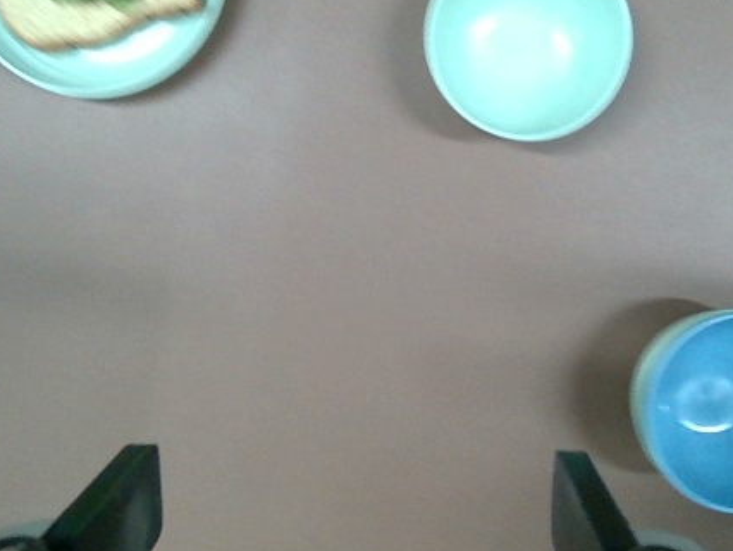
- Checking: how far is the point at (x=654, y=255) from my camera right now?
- 49.2 centimetres
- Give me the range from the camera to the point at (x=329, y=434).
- 52.8 centimetres
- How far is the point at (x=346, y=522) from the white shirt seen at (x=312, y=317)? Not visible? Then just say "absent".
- absent
